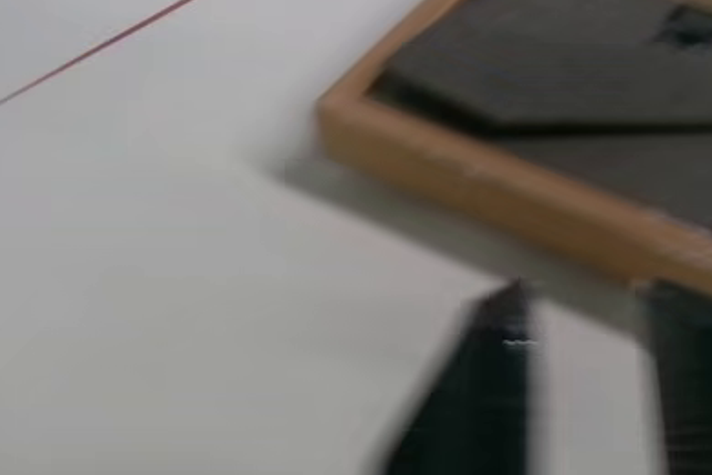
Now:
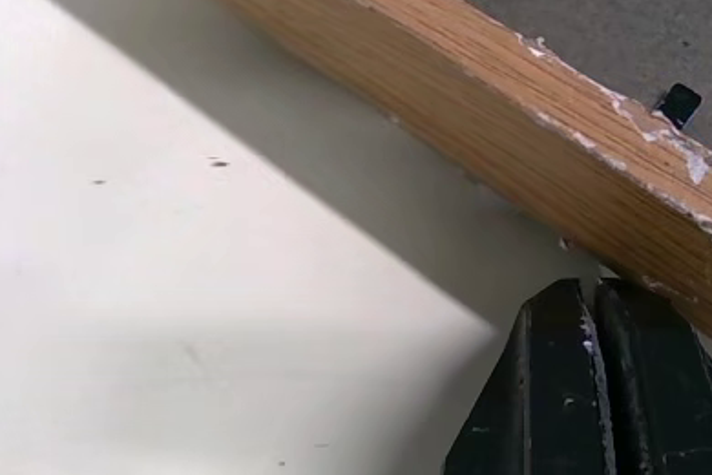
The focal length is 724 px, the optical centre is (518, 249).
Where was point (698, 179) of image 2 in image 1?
moved
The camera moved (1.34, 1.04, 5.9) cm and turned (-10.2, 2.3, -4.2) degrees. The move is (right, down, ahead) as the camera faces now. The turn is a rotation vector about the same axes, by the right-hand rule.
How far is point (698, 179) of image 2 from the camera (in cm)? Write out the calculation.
Same point in image 1: it moved, so can't triangulate
Estimated depth ≈ 8.2 cm
